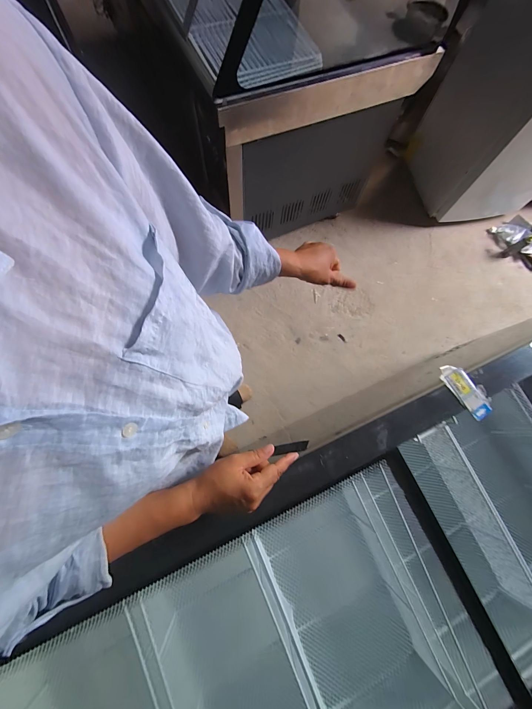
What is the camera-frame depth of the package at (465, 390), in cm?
52.4
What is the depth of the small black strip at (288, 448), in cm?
41.5
